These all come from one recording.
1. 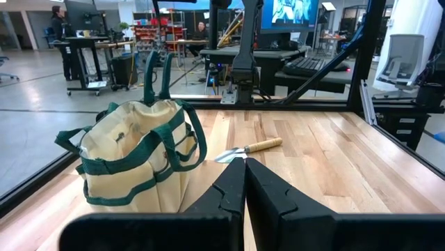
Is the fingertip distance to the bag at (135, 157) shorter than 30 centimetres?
yep
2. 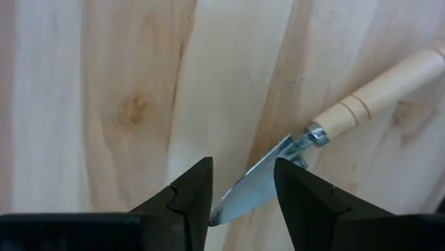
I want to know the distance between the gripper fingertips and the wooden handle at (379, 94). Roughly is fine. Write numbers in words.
ten centimetres
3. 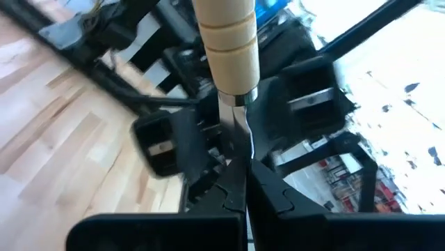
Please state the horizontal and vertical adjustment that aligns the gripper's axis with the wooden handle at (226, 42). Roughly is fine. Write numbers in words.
left by one centimetre and up by six centimetres
